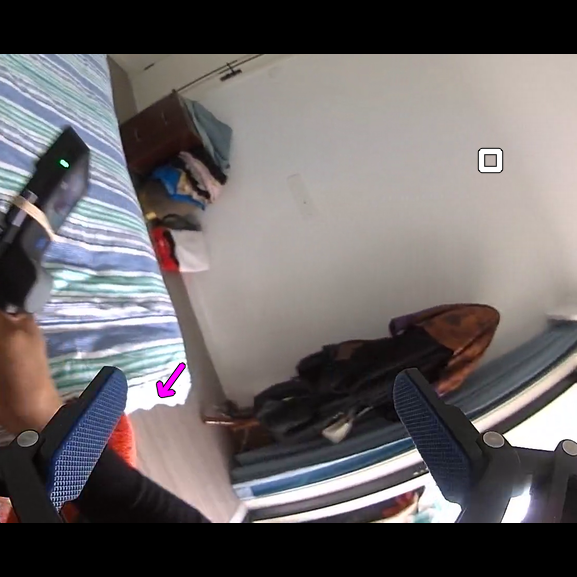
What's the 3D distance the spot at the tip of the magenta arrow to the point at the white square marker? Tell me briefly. About 7.8 feet.
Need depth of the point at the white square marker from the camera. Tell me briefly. 5.9 feet, roughly.
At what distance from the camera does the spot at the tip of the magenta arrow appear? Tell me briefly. It's 2.5 feet away.
